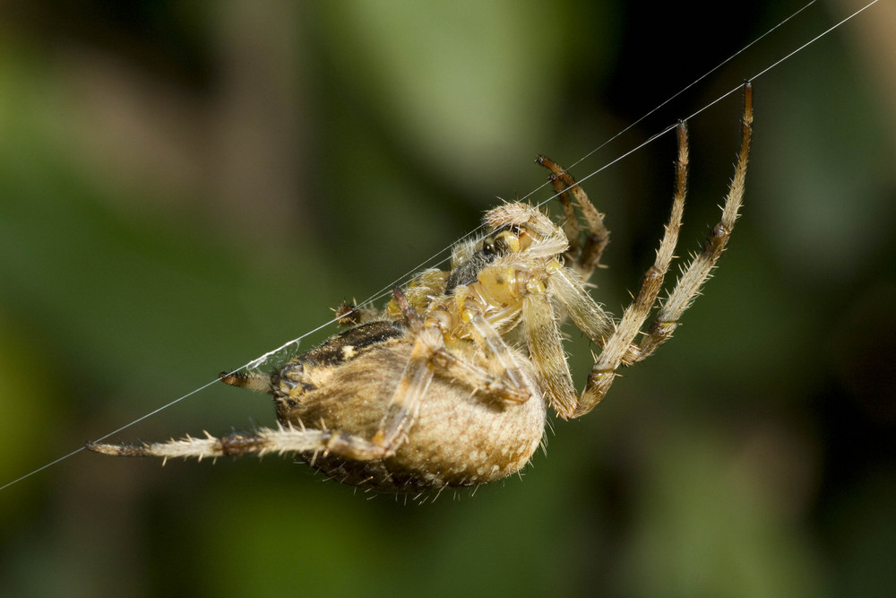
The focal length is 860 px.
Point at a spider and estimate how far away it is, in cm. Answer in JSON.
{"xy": [469, 352], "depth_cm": 3.9}
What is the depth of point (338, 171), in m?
0.054
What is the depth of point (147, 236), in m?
0.049
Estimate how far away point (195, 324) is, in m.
0.049
